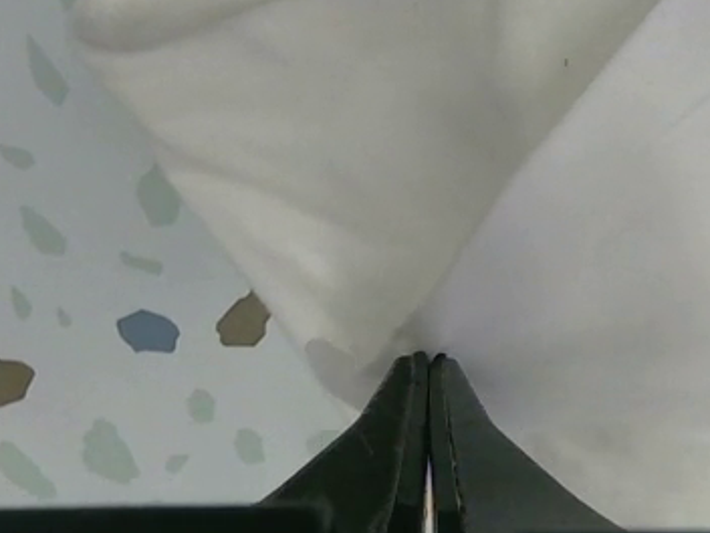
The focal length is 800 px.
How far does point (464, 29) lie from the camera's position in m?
0.165

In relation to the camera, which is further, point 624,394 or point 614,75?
point 624,394

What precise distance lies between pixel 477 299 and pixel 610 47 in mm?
59

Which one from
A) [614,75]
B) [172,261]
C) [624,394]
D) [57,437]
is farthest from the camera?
[57,437]

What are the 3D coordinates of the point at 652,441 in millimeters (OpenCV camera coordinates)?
(71, 42, 182)

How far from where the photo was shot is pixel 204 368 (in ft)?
0.680

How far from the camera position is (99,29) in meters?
0.170

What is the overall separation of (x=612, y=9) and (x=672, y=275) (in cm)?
5.8

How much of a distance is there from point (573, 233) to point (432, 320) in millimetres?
36

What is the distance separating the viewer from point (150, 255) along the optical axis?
0.199 m

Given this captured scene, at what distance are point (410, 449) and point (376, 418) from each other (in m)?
0.013

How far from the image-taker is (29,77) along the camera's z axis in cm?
18.9

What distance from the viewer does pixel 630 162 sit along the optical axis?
0.533ft

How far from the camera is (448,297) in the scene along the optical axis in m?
0.171

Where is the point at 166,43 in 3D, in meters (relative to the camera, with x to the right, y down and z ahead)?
(-0.038, -0.046, 0.167)

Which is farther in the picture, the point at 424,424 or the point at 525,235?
the point at 525,235

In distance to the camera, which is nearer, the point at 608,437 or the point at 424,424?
the point at 424,424

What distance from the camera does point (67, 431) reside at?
22.1 centimetres

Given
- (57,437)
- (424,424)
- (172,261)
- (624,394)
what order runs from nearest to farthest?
1. (424,424)
2. (624,394)
3. (172,261)
4. (57,437)

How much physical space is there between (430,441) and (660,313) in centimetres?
8.4

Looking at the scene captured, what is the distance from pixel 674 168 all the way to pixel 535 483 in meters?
0.099

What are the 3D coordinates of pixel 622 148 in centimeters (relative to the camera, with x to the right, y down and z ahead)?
(5.6, -2.5, 16.2)

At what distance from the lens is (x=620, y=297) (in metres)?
0.170
